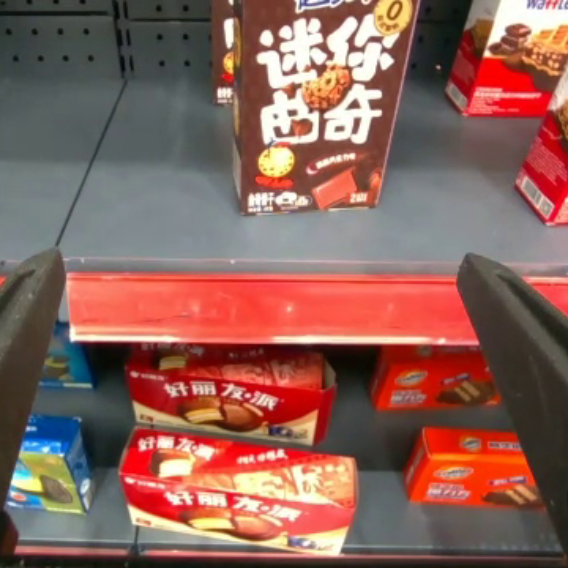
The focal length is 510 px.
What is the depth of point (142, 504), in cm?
53.7
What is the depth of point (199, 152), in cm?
38.5
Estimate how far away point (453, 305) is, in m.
0.279
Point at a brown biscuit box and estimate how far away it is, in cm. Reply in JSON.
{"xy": [319, 49], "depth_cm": 26.0}
